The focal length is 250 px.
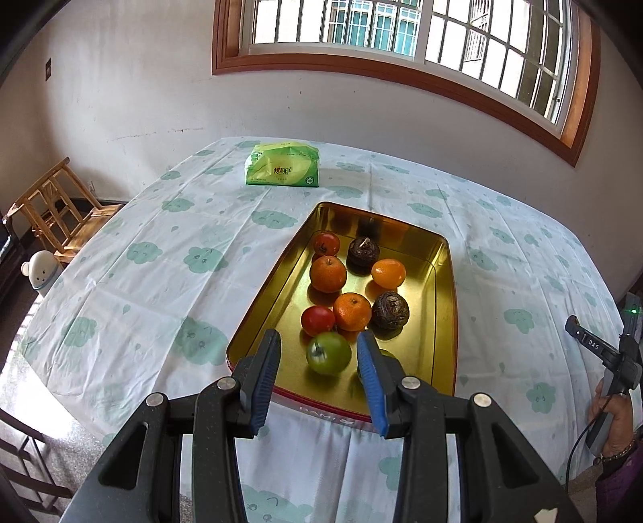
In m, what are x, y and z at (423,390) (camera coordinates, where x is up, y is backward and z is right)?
(-0.038, -0.069, 0.034)

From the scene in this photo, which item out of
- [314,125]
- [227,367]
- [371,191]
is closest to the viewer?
[227,367]

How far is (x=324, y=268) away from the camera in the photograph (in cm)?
25.6

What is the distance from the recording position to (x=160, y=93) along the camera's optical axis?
73.6 centimetres

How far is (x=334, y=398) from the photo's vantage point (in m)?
0.194

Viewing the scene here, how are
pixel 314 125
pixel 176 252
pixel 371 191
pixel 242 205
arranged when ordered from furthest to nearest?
pixel 314 125 > pixel 371 191 > pixel 242 205 > pixel 176 252

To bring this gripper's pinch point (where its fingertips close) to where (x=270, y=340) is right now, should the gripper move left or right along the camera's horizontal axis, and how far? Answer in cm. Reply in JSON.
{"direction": "left", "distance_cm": 2.0}

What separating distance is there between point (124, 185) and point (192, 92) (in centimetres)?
85.2

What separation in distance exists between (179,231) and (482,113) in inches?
38.20

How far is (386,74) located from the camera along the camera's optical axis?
1.973ft

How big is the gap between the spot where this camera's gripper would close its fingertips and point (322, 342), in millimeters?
64

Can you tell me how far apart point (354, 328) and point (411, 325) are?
7.1cm

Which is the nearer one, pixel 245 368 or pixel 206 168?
pixel 245 368

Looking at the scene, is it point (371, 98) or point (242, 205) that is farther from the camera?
point (371, 98)

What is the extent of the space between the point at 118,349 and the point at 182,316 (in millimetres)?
89

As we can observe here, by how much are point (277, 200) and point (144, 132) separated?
1142mm

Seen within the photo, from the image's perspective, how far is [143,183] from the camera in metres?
1.116

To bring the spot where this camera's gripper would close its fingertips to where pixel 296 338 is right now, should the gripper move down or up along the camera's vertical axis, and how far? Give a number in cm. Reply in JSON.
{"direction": "down", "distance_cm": 2.8}

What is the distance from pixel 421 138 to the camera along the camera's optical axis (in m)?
0.738

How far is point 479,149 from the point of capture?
2.268 feet

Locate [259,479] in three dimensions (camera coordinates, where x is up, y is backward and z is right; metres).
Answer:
(-0.161, -0.139, -0.047)

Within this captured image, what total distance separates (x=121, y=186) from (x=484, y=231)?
185.5 centimetres

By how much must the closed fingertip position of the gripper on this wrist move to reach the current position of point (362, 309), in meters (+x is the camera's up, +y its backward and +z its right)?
(0.001, -0.100, 0.041)

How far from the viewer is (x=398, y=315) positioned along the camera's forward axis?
0.235 m

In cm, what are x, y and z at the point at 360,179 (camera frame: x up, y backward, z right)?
(19.4, -48.4, 8.4)

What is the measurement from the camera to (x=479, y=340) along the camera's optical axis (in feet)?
0.792
